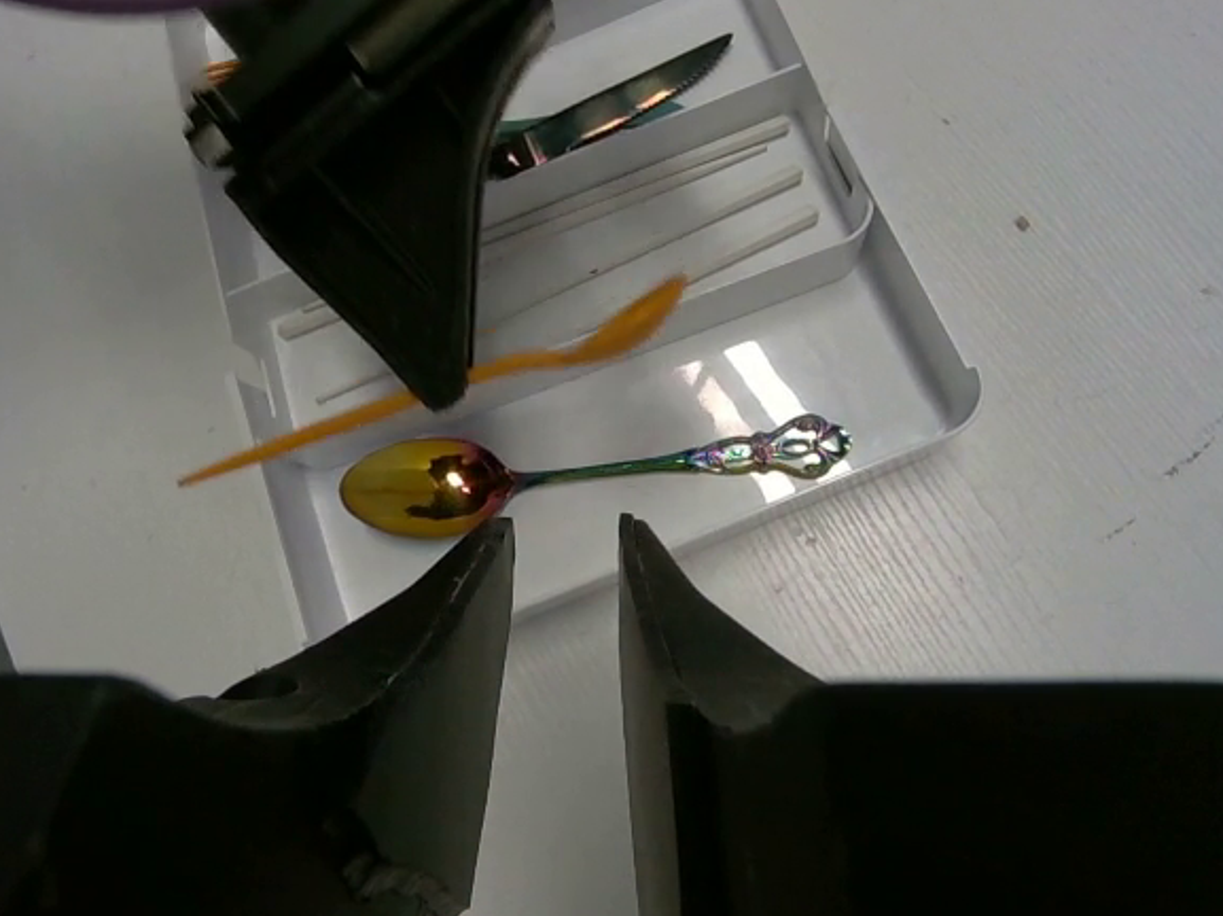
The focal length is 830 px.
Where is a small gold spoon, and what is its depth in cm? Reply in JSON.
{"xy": [424, 486], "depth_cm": 33.2}
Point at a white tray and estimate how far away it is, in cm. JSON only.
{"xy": [821, 323], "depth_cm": 34.2}
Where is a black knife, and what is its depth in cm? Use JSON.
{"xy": [609, 111], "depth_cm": 37.3}
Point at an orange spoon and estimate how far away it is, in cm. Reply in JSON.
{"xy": [636, 319], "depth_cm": 34.3}
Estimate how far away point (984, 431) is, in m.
0.325
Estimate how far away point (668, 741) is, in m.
0.061
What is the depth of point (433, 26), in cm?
20.9
